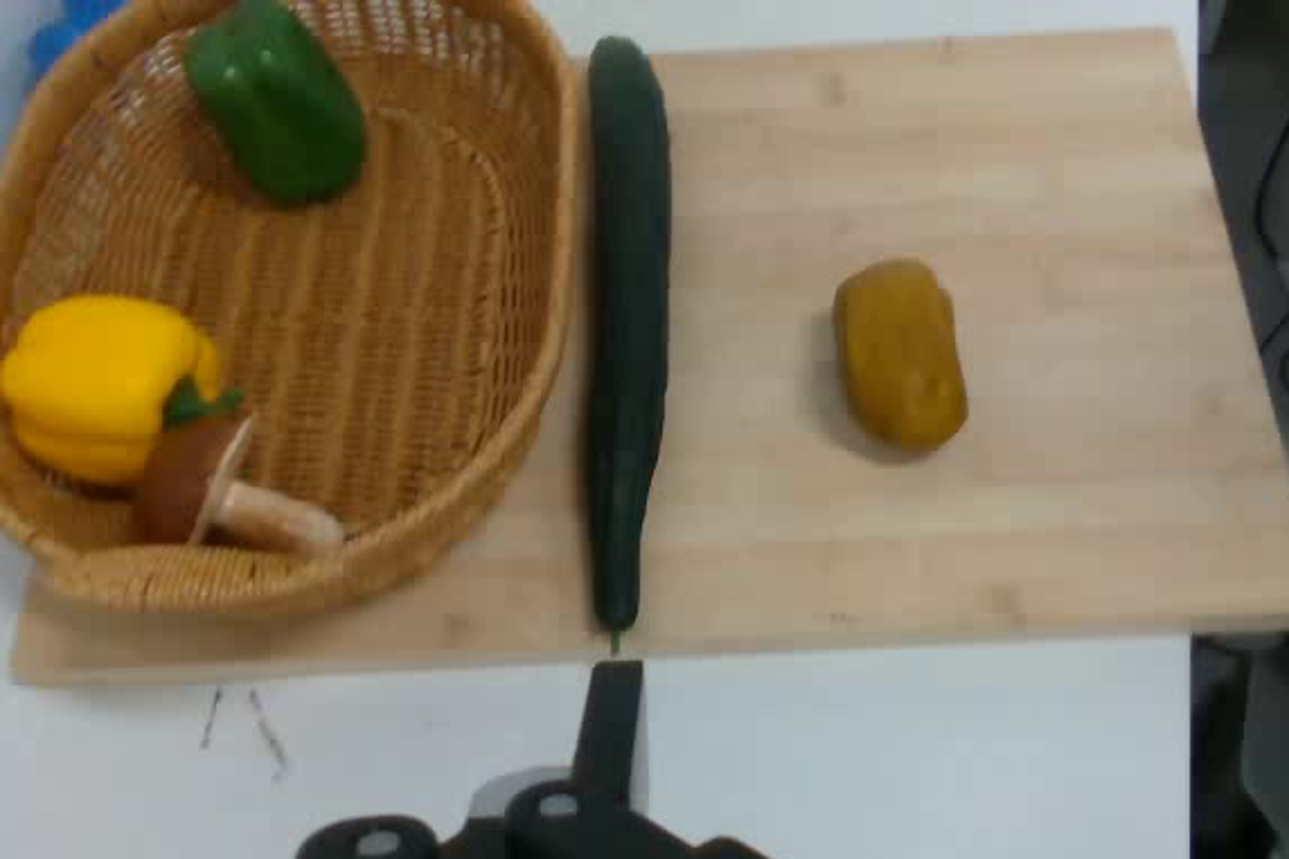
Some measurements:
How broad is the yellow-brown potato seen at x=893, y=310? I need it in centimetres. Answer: 5.0 centimetres
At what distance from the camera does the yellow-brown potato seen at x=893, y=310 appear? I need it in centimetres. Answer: 60.9 centimetres
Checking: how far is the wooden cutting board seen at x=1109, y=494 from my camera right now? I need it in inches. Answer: 24.3 inches
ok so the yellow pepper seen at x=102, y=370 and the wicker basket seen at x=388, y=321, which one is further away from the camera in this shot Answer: the wicker basket
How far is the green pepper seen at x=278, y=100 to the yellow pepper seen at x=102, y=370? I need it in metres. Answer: 0.168 metres
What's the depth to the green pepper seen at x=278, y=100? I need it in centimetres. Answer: 65.2 centimetres
